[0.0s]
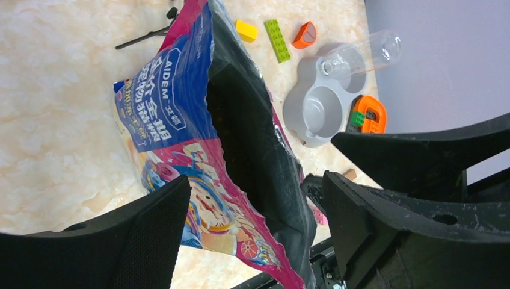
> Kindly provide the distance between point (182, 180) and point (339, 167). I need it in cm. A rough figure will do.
63 cm.
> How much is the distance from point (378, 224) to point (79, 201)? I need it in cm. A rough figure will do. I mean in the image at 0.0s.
46 cm.
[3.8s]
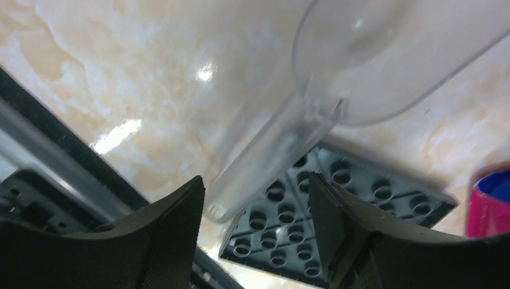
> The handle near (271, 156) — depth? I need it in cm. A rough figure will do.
17 cm.
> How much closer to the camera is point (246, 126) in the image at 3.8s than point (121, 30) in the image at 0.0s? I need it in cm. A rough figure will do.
28 cm.
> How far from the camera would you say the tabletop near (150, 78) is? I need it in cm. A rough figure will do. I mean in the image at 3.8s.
15 cm.
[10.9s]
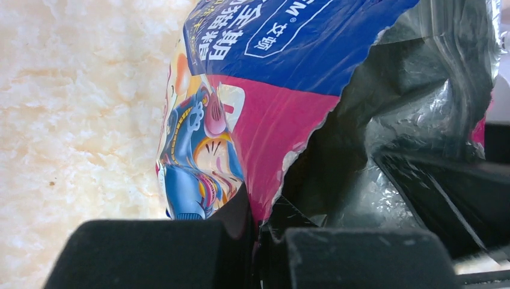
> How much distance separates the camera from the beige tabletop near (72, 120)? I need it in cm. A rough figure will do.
37 cm.
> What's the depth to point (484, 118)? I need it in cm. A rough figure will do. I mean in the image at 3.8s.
15 cm.
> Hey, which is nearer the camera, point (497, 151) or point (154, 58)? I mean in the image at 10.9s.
Point (497, 151).
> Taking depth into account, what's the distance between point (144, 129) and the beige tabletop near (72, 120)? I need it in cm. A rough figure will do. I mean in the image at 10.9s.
10 cm.
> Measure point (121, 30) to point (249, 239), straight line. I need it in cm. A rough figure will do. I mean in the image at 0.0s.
41 cm.
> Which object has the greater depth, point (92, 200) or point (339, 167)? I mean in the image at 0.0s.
Point (339, 167).
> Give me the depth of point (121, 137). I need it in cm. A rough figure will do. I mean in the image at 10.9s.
39 cm.
